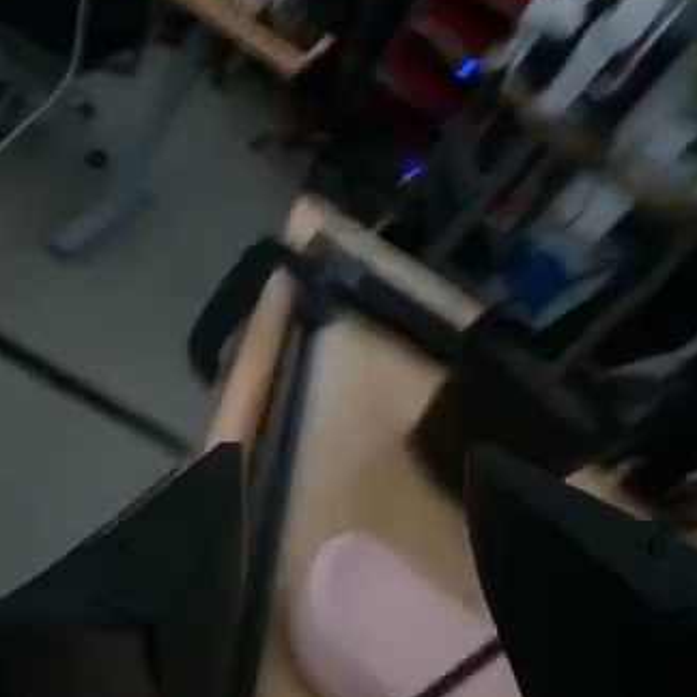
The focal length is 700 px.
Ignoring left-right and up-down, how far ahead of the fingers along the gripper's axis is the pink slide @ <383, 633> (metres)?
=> about 0.124 m
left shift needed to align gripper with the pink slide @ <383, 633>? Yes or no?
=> no
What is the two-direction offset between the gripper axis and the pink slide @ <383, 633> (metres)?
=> 0.024 m to the right, 0.137 m down
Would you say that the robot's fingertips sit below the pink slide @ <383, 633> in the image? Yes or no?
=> no
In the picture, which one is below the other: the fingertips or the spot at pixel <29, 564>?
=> the spot at pixel <29, 564>
